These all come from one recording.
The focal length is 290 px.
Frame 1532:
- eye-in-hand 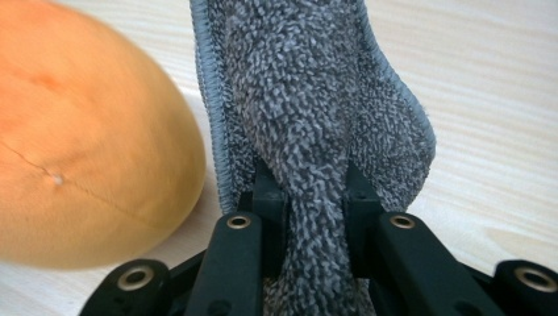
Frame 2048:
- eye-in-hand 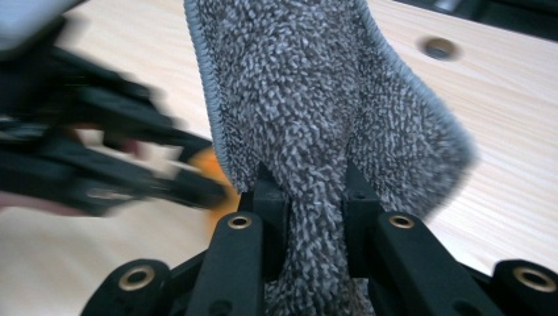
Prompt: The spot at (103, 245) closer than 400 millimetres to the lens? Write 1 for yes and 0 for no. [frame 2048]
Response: 1

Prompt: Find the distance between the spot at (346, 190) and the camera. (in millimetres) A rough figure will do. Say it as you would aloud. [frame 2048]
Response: eighty millimetres

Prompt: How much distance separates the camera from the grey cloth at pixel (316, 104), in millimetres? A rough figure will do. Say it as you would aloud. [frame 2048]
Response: eighty-four millimetres

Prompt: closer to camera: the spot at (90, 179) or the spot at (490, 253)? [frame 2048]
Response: the spot at (90, 179)

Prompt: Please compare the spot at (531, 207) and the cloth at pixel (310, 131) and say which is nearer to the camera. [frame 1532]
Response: the cloth at pixel (310, 131)

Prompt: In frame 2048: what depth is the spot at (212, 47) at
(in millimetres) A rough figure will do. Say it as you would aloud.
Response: ninety-five millimetres

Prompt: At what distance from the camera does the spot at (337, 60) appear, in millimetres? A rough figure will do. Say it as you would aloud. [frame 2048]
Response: ninety millimetres

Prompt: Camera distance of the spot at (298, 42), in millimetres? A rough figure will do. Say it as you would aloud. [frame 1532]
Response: eighty-one millimetres

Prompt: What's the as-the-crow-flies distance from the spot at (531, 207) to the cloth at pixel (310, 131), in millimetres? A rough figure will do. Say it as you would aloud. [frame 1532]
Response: two hundred ten millimetres

